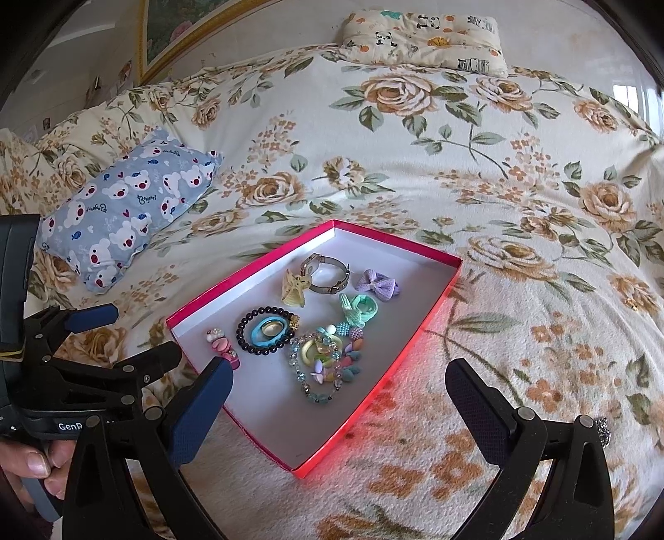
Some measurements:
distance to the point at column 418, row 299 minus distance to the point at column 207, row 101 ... -34 cm.
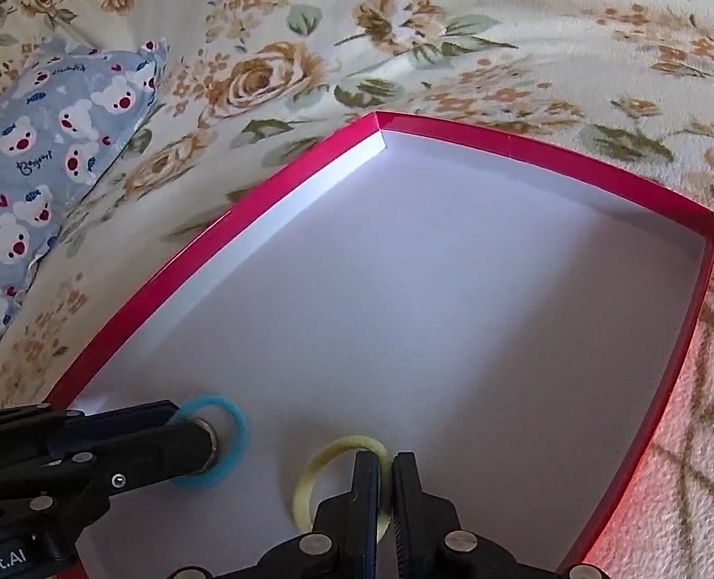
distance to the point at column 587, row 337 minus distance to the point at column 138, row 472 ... 2 cm.
